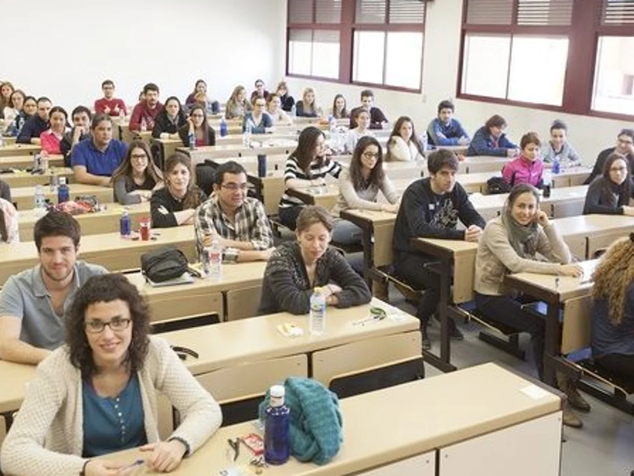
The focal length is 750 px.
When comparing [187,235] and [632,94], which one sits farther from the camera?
[632,94]

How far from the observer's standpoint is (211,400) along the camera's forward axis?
242 cm

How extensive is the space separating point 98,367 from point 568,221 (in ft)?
13.8

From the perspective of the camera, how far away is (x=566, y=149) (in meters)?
8.29

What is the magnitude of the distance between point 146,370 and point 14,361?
0.77 meters

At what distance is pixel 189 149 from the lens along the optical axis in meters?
8.55

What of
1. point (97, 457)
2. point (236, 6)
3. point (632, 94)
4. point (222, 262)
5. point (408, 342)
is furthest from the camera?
point (236, 6)

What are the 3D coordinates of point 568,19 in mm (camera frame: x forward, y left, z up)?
(9620, -3206, 2783)

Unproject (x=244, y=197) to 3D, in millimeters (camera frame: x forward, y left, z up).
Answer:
(4563, 445, 249)

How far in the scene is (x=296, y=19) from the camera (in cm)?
1595

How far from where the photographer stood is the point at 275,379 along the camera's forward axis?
3.03 m

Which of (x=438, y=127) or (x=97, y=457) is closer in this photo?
(x=97, y=457)

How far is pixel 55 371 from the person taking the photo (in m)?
2.25

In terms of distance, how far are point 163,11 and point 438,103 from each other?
6.61 meters

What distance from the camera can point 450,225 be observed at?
517 cm

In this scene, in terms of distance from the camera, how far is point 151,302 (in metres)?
3.62

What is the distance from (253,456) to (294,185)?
4350 mm

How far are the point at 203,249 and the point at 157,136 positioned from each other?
5.65 meters

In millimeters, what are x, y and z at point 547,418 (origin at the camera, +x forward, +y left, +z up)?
(2642, -805, -631)

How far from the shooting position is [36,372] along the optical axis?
89.8 inches

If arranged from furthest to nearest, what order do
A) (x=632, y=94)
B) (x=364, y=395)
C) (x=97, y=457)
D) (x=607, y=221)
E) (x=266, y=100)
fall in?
(x=266, y=100), (x=632, y=94), (x=607, y=221), (x=364, y=395), (x=97, y=457)

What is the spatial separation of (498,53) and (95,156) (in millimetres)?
6619

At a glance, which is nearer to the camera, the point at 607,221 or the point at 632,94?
the point at 607,221
